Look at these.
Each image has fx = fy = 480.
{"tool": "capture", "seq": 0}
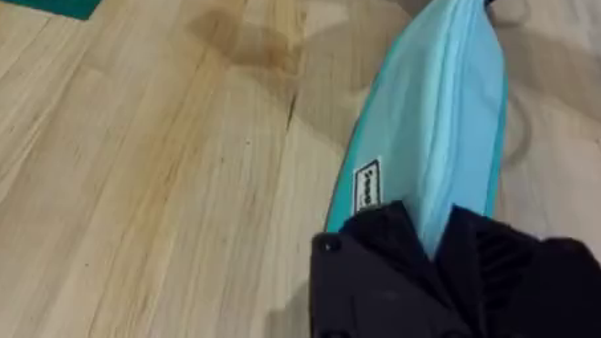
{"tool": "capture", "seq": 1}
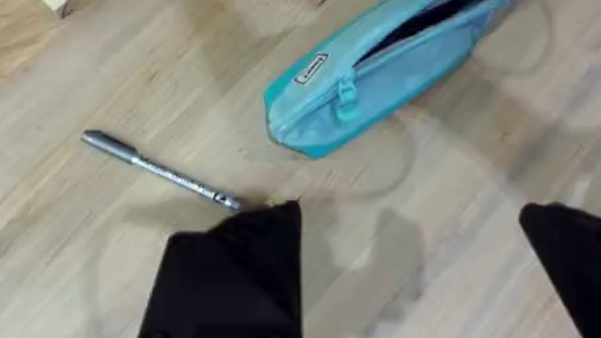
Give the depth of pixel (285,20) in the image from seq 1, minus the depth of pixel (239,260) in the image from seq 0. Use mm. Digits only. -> 198
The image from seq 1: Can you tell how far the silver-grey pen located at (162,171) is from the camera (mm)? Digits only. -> 402
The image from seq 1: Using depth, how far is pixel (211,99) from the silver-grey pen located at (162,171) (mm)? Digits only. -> 77
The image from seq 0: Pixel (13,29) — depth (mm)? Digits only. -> 317
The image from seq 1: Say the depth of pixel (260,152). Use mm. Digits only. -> 423
